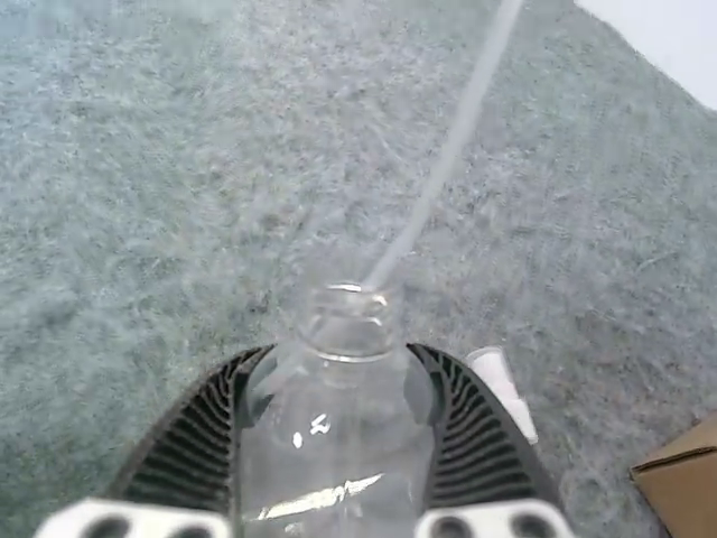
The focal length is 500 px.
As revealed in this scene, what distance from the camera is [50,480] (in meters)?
0.182

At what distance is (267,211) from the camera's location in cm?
24.8

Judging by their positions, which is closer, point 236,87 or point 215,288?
point 215,288

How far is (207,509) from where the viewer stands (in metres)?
0.079

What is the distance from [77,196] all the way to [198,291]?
7.7 centimetres

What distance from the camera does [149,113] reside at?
267mm

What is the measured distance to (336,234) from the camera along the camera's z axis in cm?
24.8

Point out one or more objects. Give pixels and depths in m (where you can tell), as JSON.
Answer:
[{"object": "dip tube", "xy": [448, 147], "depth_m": 0.291}, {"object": "clear bottle", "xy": [337, 450]}]

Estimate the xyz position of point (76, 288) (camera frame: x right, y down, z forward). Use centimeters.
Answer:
(-12.4, 0.8, 21.6)

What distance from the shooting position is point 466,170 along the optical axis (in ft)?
0.932

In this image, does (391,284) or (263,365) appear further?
(391,284)

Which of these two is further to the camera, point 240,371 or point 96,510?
point 240,371

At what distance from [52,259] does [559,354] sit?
23.2 cm

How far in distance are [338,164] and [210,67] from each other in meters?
0.097

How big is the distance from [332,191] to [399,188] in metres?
0.036

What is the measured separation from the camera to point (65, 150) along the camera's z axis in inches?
9.78

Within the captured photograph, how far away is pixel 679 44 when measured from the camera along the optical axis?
34.6 centimetres

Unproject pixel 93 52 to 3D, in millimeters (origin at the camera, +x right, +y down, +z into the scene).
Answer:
(-154, -122, 284)
